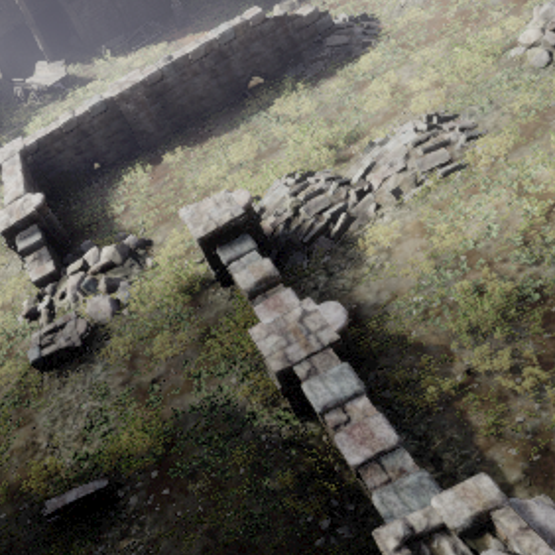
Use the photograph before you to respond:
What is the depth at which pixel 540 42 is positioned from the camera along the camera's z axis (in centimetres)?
1770

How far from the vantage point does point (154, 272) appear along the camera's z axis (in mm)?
16979

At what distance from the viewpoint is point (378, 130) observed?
18.5 meters

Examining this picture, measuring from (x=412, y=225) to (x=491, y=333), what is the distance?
3.79 metres

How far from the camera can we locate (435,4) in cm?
2347

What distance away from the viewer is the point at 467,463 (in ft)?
33.5

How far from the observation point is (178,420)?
12588mm

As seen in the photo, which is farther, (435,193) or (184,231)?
(184,231)

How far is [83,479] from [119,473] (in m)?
0.76

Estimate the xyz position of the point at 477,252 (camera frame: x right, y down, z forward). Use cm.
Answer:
(371, -44, 1343)

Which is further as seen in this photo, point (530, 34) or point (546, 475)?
point (530, 34)

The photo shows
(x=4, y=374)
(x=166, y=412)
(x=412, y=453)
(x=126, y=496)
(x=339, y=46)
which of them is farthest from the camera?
(x=339, y=46)

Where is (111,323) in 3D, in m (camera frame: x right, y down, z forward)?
(-4.34, 1.20, 15.62)

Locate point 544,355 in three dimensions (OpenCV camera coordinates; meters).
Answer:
(4.07, 1.27, 11.09)

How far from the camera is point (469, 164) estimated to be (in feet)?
51.4

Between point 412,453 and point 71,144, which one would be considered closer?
point 412,453

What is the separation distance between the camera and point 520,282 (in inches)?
487

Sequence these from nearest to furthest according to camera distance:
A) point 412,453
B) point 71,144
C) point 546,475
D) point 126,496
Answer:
point 546,475 → point 412,453 → point 126,496 → point 71,144

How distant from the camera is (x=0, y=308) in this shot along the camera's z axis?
18137mm

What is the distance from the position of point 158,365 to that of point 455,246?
22.1 ft

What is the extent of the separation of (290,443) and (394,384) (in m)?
2.12

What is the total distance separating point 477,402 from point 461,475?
1300 mm

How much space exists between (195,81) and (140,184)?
4.57 meters
